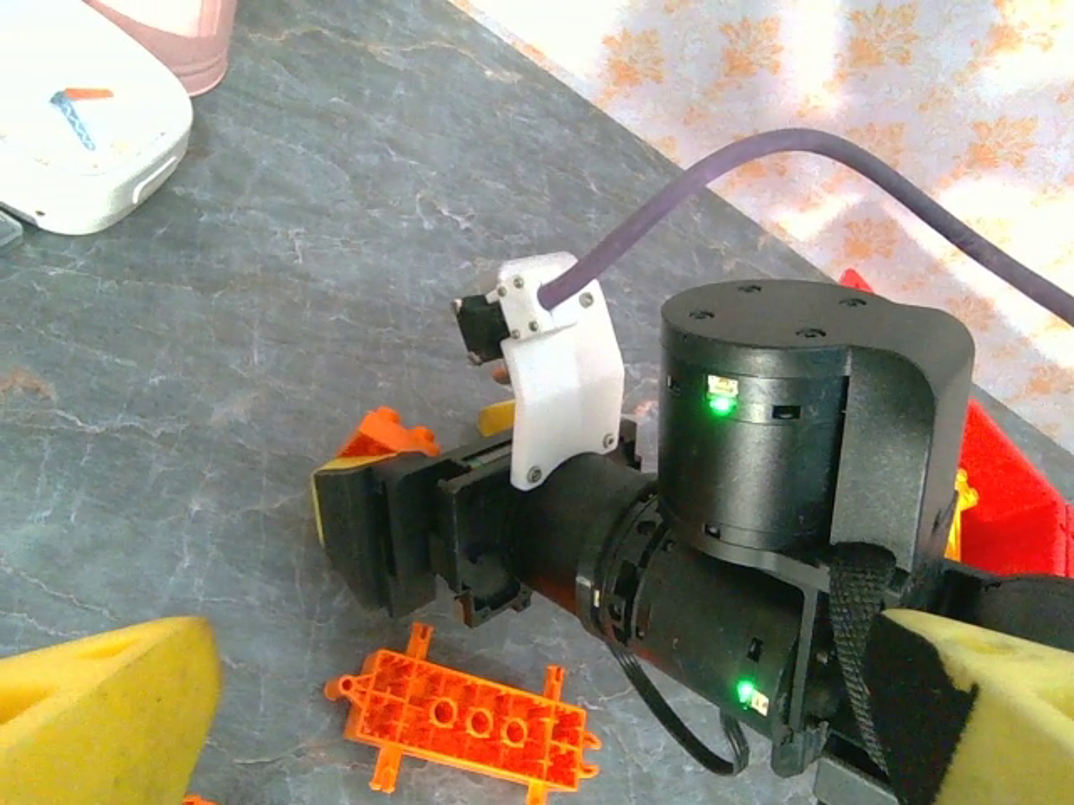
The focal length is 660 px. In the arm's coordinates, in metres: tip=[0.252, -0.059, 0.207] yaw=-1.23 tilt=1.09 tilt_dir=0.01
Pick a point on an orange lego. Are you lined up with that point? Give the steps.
Orange lego: at (415, 708)
Where the gripper would land, going straight down: (255, 740)
Error right in the picture ≈ 0.053 m
Error up in the picture ≈ 0.012 m
Picture right, in the arm's axes = (cos(yaw), sin(yaw)) = (cos(-1.23), sin(-1.23)) = (0.334, -0.942)
Picture up, in the arm's axes = (-sin(yaw), cos(yaw)) = (0.942, 0.334)
Move = error right × picture right + error up × picture up = 0.053 × (0.334, -0.942) + 0.012 × (0.942, 0.334) = (0.029, -0.046) m
New position = tip + move = (0.252, -0.059) + (0.029, -0.046) = (0.281, -0.105) m
Length of the move = √(0.029² + (-0.046)²) = 0.054 m
Lined up (within 0.02 m)? 0.054 ≥ 0.02, so no
